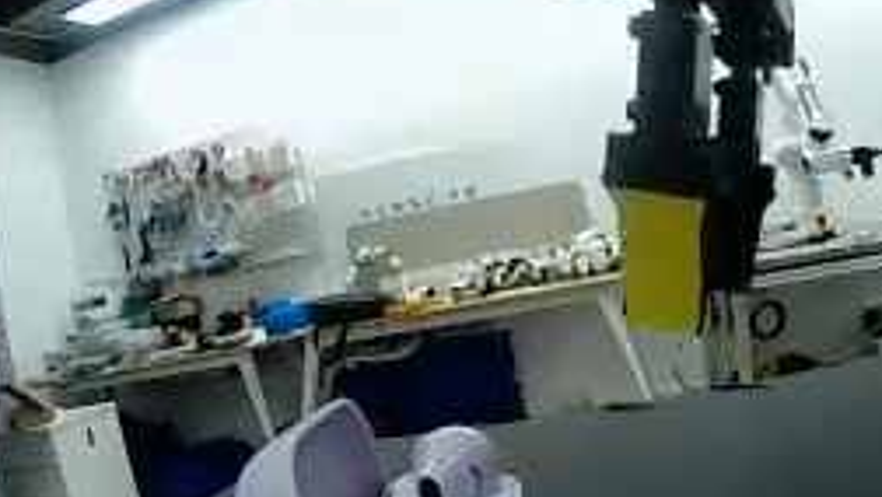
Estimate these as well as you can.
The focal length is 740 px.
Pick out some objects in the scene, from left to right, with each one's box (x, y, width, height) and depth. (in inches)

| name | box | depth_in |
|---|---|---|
| white workbench | [28, 332, 280, 109] | 112.5 |
| white workbench | [301, 273, 353, 143] | 103.6 |

